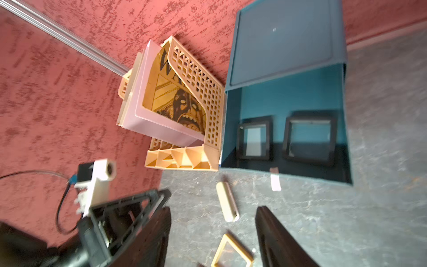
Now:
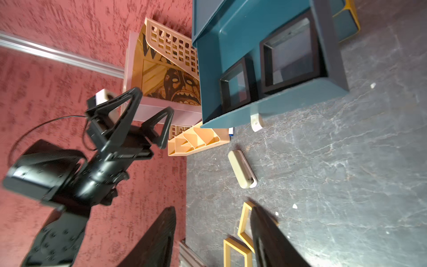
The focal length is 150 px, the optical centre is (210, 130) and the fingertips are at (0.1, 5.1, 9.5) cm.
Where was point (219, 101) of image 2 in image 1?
[235, 146]
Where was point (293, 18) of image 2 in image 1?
[316, 111]
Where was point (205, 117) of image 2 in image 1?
[224, 161]
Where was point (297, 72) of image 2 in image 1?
[313, 155]
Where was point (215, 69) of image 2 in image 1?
[236, 116]
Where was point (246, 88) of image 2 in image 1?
[265, 146]
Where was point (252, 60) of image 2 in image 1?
[272, 123]
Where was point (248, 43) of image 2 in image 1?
[271, 108]
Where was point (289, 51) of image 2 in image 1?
[307, 133]
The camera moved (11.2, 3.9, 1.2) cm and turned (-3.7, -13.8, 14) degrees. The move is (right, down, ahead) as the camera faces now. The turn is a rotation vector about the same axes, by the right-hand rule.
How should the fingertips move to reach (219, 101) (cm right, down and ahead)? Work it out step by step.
Same point in image 1: (235, 146)
Lens distortion: small
With the camera's turn undone = (235, 146) rotated by (3.7, 13.8, -14) degrees = (276, 126)
Shift in x = 276 - 219 = 57 px
Pixels from centre = 276 - 210 = 66 px
Depth = (focal length × move right - pixels from centre × move ahead) / shift = (150 × 11.2 - 66 × 1.2) / 57 = (1680 - 79.2) / 57 = 1600.8 / 57 = 28.1 cm
Right of the camera ≈ 1.8 cm
Down from the camera ≈ -5.1 cm
From the fingertips = (right, down, depth) - fingertips = (1.8, -5.1, 28.1) - (0.1, 5.1, 9.5) = (1.7, -10.2, 18.6) cm
Between the fingers? no
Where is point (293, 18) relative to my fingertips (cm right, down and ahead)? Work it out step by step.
Same point in image 1: (316, 111)
Lens distortion: small
With the camera's turn undone = (316, 111) rotated by (3.7, 13.8, -14) degrees = (373, 58)
Shift in x = 373 - 293 = 80 px
Pixels from centre = 373 - 210 = 163 px
Depth = (focal length × move right - pixels from centre × move ahead) / shift = (150 × 11.2 - 163 × 1.2) / 80 = (1680 - 195.6) / 80 = 1484.4 / 80 = 18.6 cm
Right of the camera ≈ 10.4 cm
Down from the camera ≈ -13.1 cm
From the fingertips = (right, down, depth) - fingertips = (10.4, -13.1, 18.6) - (0.1, 5.1, 9.5) = (10.3, -18.2, 9.1) cm
Between the fingers? no
